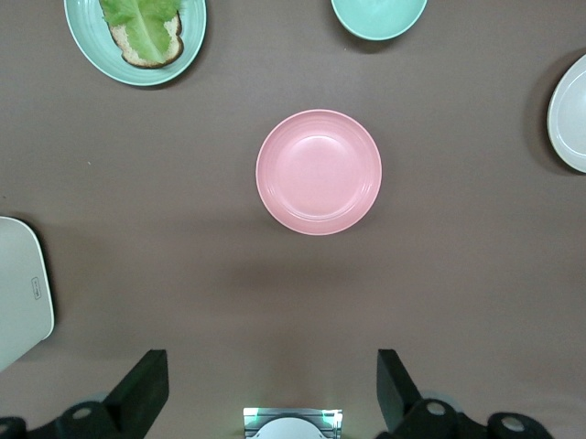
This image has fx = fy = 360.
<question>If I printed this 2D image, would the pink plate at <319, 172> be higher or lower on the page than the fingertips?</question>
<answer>higher</answer>
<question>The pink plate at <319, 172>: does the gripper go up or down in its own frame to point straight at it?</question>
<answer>up</answer>
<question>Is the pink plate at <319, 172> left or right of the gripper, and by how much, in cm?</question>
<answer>right 4.7 centimeters</answer>
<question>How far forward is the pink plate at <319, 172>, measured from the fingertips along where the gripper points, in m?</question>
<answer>about 0.426 meters</answer>
